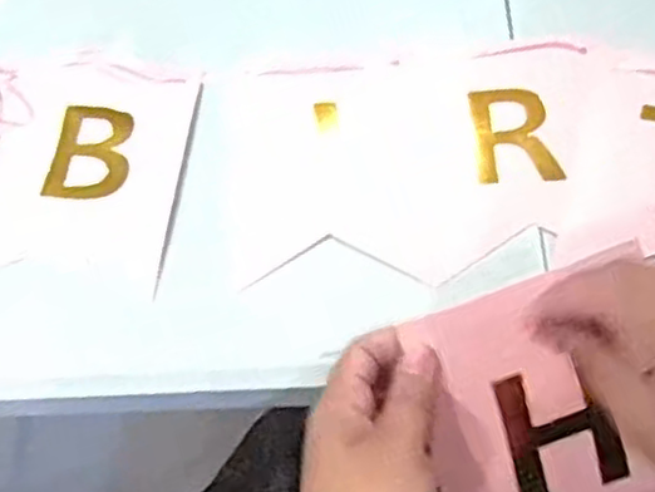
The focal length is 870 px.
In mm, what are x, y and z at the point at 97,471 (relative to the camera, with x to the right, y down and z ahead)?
(-304, 297, 1148)

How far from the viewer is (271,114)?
0.55 meters

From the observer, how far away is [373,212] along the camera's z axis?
0.52 metres

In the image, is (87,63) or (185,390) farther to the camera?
(87,63)

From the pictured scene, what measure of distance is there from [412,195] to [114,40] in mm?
227

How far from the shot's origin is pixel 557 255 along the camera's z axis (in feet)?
1.65

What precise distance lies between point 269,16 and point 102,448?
0.75 metres

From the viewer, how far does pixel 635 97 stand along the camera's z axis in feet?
1.76

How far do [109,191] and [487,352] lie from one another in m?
0.27

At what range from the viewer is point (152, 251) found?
0.52m

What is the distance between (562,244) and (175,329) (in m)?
0.23

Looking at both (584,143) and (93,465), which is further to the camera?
(93,465)

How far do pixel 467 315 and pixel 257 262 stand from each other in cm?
16.6

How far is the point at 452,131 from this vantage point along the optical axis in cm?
53.4

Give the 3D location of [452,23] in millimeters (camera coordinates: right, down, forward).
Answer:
(83, -147, 570)

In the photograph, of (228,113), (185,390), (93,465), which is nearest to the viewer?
(185,390)

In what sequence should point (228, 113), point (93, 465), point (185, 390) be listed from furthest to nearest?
point (93, 465) > point (228, 113) > point (185, 390)

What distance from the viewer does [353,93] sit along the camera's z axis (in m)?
0.55

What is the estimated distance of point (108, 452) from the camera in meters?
1.15

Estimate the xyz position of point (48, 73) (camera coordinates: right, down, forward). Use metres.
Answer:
(-0.183, -0.113, 0.565)

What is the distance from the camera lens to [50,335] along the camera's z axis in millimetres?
500

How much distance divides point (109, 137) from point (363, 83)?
0.16 m
